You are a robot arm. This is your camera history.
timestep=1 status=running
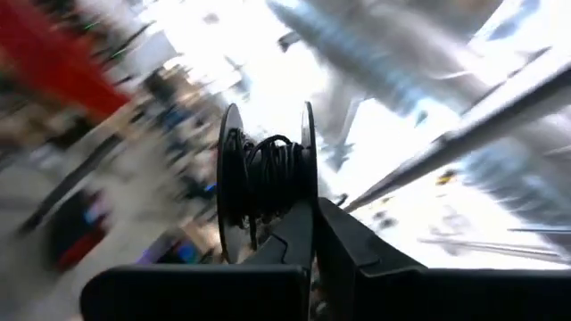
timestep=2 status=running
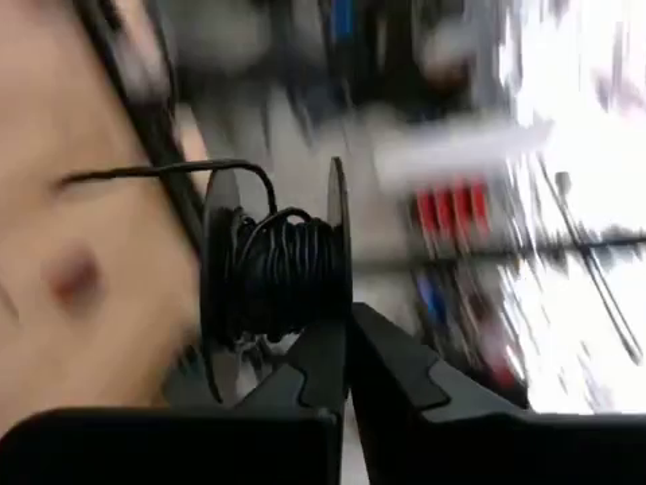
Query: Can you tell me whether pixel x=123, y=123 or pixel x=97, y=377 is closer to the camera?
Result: Pixel x=97, y=377.
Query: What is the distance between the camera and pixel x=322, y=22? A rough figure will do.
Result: Approx. 2.4 metres.
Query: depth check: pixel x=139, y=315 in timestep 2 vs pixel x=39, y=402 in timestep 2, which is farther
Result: Pixel x=139, y=315 in timestep 2.
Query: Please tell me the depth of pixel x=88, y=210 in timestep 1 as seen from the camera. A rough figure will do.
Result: Approx. 2.1 metres.
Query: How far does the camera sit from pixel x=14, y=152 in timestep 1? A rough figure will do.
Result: Approx. 1.9 metres.
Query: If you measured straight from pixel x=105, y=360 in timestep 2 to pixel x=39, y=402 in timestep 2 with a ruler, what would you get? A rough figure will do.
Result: Approx. 0.1 metres.
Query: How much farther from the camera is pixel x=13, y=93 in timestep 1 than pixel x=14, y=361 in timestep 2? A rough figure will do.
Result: 1.3 metres.
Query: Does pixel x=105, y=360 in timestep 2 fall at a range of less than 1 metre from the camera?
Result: Yes.
